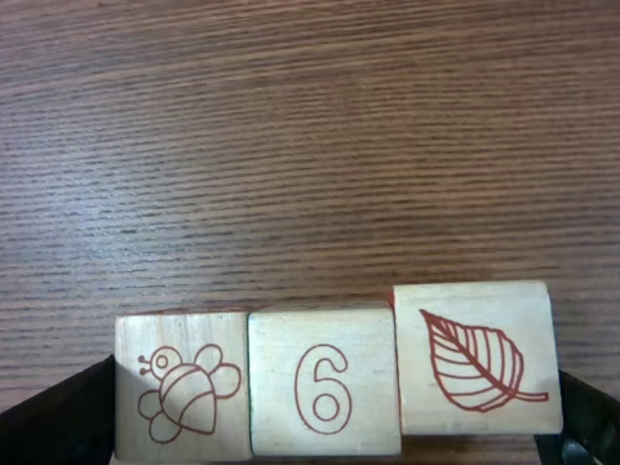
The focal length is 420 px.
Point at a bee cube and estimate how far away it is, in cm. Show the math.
Pixel: (182, 408)
Edge pixels: (116, 386), (247, 386)
Apparent size = 247 - 116 = 131 px
Real size ≈ 2.7 cm
Depth = focal length · real size / apparent size = 420 · 2.7 / 131 = 8.7 cm
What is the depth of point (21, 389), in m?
0.122
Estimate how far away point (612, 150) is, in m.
0.115
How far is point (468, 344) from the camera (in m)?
0.079
